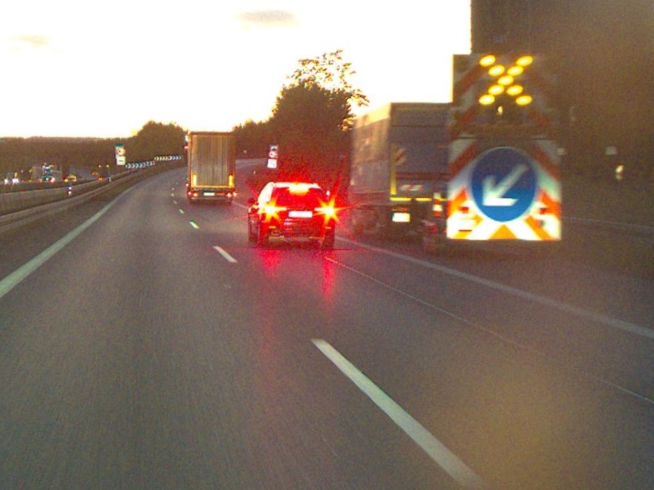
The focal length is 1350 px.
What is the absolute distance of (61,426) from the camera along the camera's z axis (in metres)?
8.27

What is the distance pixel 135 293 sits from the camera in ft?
58.8

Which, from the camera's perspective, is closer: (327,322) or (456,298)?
(327,322)

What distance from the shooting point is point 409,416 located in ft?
29.5

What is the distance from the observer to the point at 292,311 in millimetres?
15921

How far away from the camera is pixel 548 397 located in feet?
32.9

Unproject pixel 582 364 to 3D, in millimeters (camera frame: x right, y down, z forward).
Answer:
(2160, 968, 11925)

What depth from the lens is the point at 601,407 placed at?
9638 mm

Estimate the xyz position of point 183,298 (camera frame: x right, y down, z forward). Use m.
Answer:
(-1.85, 0.65, 17.41)

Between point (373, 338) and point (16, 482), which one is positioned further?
point (373, 338)

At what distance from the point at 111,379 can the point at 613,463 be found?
4.19 m

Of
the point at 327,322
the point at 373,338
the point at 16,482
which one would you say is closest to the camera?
the point at 16,482

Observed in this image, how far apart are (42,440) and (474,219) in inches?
813

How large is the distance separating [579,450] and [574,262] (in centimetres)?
1833

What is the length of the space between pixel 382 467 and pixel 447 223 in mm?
20756

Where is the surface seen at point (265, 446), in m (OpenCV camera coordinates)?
(-0.37, 1.12, 8.01)

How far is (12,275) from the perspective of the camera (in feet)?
67.9

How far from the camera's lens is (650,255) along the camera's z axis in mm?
25482

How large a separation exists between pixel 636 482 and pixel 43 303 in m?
10.2

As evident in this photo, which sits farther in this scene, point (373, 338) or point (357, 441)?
point (373, 338)

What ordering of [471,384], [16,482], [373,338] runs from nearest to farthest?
[16,482] < [471,384] < [373,338]

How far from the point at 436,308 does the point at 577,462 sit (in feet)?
29.8

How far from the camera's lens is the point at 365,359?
11.8 metres
